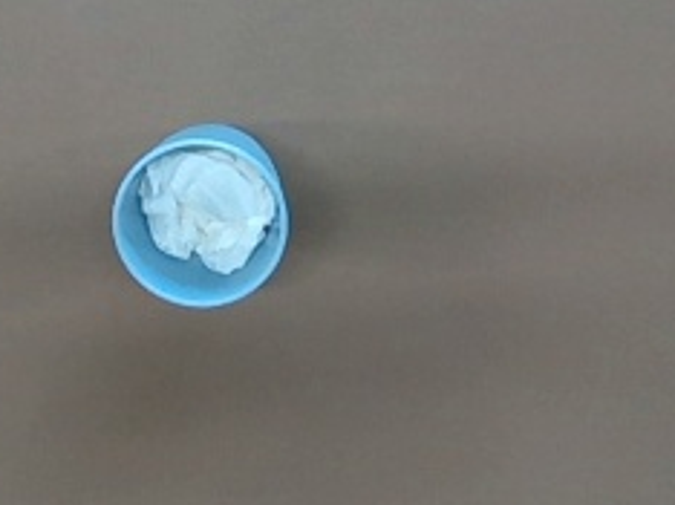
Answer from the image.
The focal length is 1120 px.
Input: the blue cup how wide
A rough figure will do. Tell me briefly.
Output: roughly 8 cm
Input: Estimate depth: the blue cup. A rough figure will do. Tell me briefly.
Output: Roughly 54 cm from the viewpoint.
